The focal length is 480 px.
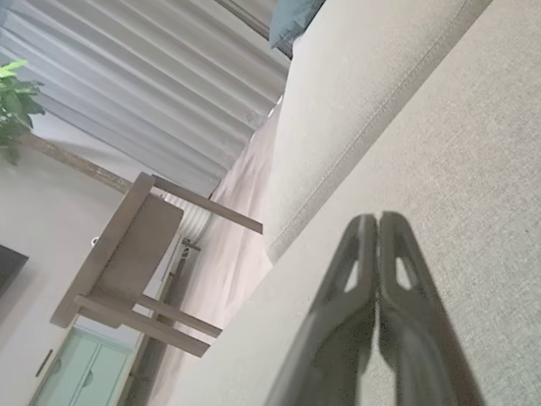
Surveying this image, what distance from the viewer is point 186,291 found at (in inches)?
126.78

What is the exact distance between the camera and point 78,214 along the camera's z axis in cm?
368.6

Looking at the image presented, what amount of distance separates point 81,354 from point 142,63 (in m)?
2.372

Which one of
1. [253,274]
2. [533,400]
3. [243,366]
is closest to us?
[533,400]

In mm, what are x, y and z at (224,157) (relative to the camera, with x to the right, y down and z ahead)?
(-388, -400, 4413)

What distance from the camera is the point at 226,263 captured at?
2.611 m

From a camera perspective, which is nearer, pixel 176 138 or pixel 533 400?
pixel 533 400

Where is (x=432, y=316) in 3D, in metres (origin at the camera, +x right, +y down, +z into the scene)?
(0.025, 0.017, 0.071)

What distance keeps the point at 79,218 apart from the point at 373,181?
11.610 ft

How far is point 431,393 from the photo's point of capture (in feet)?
0.198

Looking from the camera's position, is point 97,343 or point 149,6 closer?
point 97,343

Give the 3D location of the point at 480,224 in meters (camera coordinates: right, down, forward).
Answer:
(0.110, 0.012, 0.239)

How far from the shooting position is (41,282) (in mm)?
3171

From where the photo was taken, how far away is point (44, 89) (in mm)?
4268

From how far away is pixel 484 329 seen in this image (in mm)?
206

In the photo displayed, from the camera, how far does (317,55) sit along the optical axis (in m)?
1.095

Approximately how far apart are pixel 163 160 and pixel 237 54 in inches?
46.72

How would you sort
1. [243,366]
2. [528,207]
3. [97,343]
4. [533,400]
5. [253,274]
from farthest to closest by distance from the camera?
[97,343] > [253,274] > [243,366] > [528,207] > [533,400]

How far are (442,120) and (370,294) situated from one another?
0.291 metres

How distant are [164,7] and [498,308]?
4006mm

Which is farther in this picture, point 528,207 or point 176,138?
point 176,138

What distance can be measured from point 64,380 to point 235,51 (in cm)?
256.7

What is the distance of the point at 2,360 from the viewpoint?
2749mm
